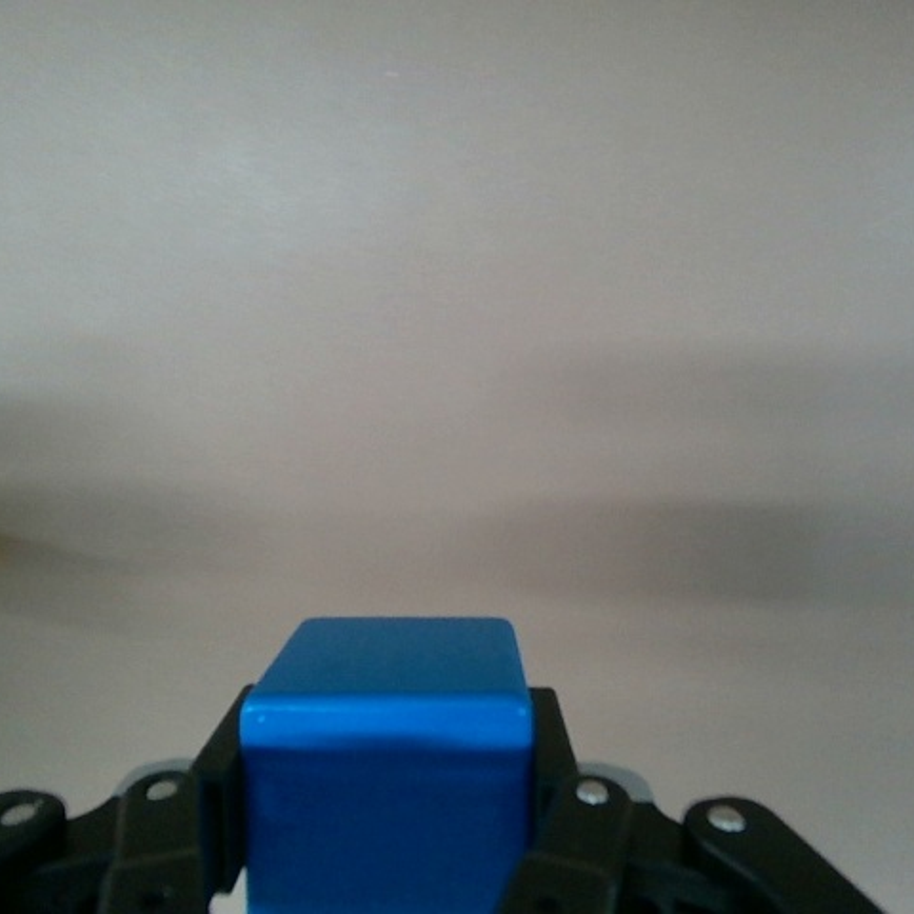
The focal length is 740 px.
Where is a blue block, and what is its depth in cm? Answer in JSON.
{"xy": [383, 760], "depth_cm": 12.5}
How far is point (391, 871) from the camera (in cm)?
12.6
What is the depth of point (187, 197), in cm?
38.1
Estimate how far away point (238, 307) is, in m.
0.39
